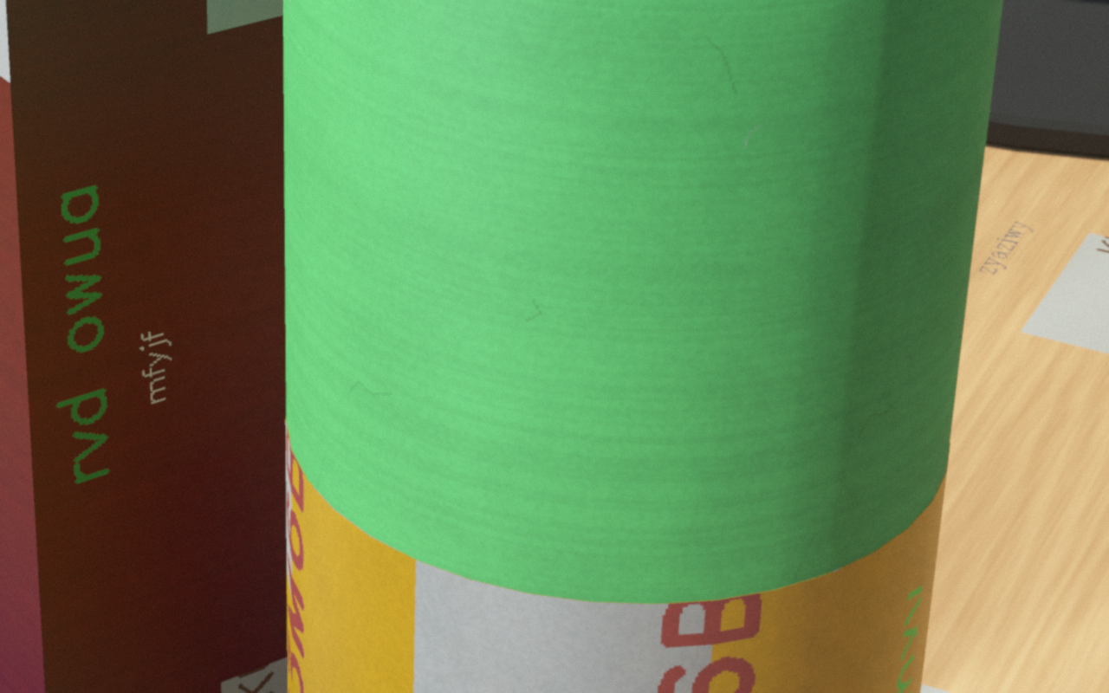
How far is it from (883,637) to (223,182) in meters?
0.124

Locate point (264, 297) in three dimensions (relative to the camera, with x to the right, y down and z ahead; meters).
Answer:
(-0.044, -0.007, 0.455)

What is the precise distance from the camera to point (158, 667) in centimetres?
47.4

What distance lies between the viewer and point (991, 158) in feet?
2.729

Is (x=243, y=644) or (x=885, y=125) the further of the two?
(x=243, y=644)

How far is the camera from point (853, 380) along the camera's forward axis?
0.355 m

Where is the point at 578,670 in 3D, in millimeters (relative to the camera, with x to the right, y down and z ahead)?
(3, 40, 366)

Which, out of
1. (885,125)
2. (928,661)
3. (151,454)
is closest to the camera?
(885,125)

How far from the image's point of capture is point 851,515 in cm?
36.6

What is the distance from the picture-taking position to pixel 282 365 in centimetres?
46.3

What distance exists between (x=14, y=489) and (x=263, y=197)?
0.058 meters

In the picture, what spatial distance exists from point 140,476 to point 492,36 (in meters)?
0.149

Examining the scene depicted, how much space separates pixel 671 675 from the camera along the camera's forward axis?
36.6 cm

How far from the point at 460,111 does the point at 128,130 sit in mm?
105

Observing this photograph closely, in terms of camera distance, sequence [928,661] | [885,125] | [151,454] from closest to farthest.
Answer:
[885,125] < [151,454] < [928,661]

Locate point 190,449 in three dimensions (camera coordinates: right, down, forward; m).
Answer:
(-0.056, 0.016, 0.459)

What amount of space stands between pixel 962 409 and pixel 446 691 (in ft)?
1.170

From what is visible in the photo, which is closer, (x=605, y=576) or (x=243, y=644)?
(x=605, y=576)

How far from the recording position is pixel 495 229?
0.340m

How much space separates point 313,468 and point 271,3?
84 millimetres

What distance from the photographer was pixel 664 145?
33.1cm

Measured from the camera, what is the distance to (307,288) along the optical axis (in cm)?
36.8

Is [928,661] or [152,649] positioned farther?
[928,661]
